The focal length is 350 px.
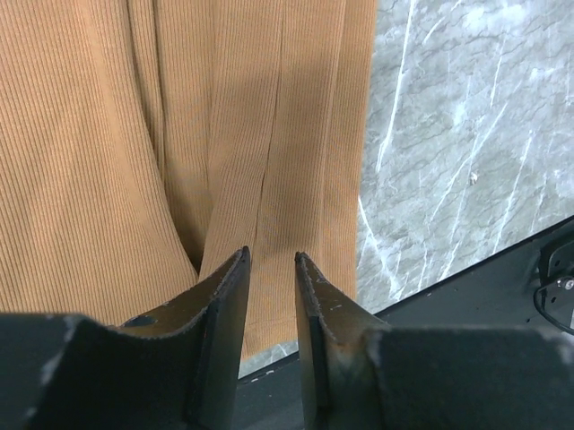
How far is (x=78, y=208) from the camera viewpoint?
16.1cm

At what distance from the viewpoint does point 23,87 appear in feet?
0.461

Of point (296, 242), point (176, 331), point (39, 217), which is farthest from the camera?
point (296, 242)

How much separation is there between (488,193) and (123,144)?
244 mm

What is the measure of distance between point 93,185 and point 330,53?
0.133 metres

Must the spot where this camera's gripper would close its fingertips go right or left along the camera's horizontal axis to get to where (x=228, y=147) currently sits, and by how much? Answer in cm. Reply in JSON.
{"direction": "left", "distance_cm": 2.3}

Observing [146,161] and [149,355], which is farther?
[146,161]

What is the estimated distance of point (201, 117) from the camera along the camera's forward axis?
17.0 cm

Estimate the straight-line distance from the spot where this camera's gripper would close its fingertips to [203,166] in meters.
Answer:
0.063

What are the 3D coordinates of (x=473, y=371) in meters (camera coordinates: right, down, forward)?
(0.017, 0.014, 0.031)

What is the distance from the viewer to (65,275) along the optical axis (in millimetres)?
167

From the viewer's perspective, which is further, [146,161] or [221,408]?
[146,161]

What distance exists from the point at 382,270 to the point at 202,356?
0.622 feet

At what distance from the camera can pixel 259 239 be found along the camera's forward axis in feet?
0.620

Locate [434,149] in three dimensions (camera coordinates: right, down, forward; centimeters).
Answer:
(9.6, -4.4, 22.6)

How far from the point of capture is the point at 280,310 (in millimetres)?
206

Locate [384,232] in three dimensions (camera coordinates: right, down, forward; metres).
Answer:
(0.065, 0.010, 0.232)

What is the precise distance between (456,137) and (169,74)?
7.10 inches

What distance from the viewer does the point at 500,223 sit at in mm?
272

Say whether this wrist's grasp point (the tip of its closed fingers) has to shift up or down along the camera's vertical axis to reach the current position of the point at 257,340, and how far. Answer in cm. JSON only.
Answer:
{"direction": "down", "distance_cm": 5.4}

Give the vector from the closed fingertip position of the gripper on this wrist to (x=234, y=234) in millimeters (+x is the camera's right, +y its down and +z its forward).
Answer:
(-21, -9, 33)

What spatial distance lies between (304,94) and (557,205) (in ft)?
0.824

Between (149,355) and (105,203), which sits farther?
(105,203)

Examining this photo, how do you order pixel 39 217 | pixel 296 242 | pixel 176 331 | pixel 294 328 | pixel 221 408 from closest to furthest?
pixel 176 331 → pixel 221 408 → pixel 39 217 → pixel 296 242 → pixel 294 328

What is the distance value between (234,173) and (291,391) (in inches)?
6.33

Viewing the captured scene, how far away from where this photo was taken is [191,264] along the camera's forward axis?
0.598 feet

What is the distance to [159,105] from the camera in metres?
0.158
